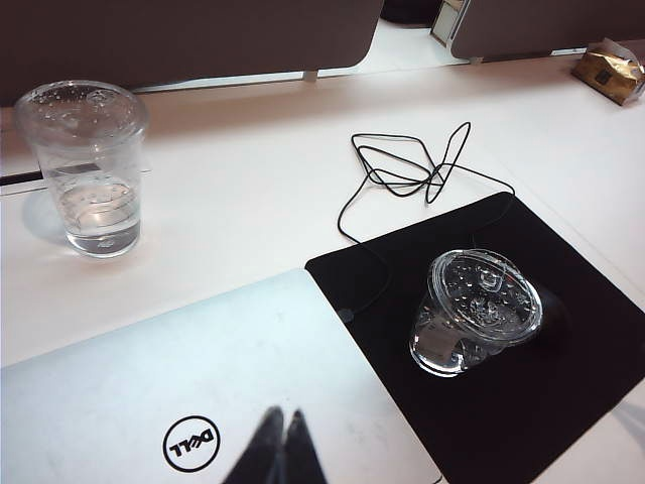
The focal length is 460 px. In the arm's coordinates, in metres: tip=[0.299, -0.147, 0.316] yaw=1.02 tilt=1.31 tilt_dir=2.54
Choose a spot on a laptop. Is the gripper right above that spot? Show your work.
Laptop: at (155, 400)
Going straight down, the gripper lands: below the picture
Offset right in the picture: about -0.080 m
Offset up in the picture: about 0.127 m
Picture right, in the arm's axes = (cos(yaw), sin(yaw)) = (cos(1.02), sin(1.02)) = (0.523, 0.852)
Picture up, in the arm's axes = (-sin(yaw), cos(yaw)) = (-0.852, 0.523)
Move = offset right * picture right + offset up * picture up = -0.080 * (0.523, 0.852) + 0.127 * (-0.852, 0.523) = (-0.150, -0.002) m
New position = tip + move = (0.299, -0.147) + (-0.150, -0.002) = (0.149, -0.149) m
Distance to move = sqrt((-0.150)^2 + (-0.002)^2) = 0.150 m
Lined up (within 0.02 m)? 0.150 >= 0.02, so no
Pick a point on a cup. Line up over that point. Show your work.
Cup: at (82, 126)
Going straight down, the gripper lands: below the picture
Offset right in the picture: about -0.167 m
Offset up in the picture: about 0.273 m
Picture right, in the arm's axes = (cos(yaw), sin(yaw)) = (cos(1.02), sin(1.02)) = (0.523, 0.852)
Picture up, in the arm's axes = (-sin(yaw), cos(yaw)) = (-0.852, 0.523)
Move = offset right * picture right + offset up * picture up = -0.167 * (0.523, 0.852) + 0.273 * (-0.852, 0.523) = (-0.320, 0.000) m
New position = tip + move = (0.299, -0.147) + (-0.320, 0.000) = (-0.021, -0.147) m
Distance to move = sqrt((-0.320)^2 + 0.000^2) = 0.320 m
Lined up to begin with (within 0.02 m)? 0.320 >= 0.02, so no
